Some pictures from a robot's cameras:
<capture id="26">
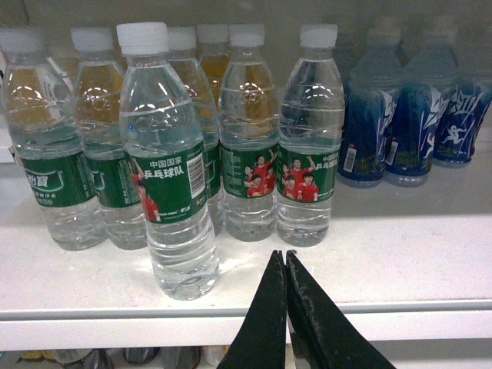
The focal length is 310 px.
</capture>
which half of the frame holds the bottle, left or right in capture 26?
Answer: Left.
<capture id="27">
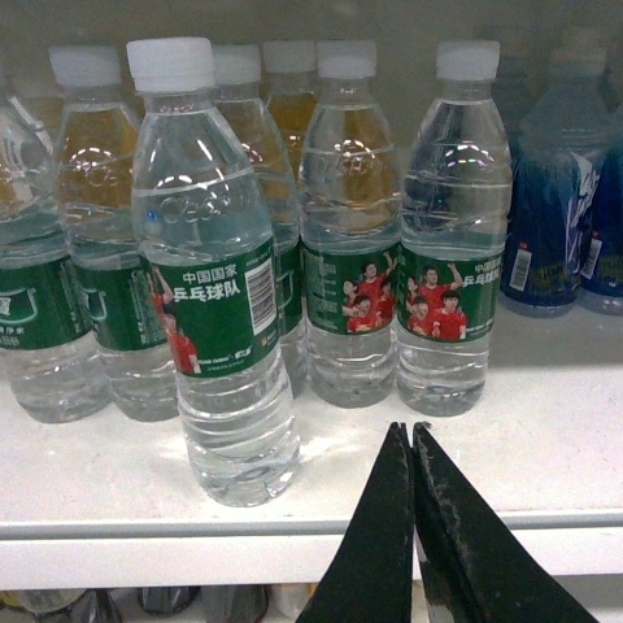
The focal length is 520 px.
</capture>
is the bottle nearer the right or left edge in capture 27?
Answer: Left.
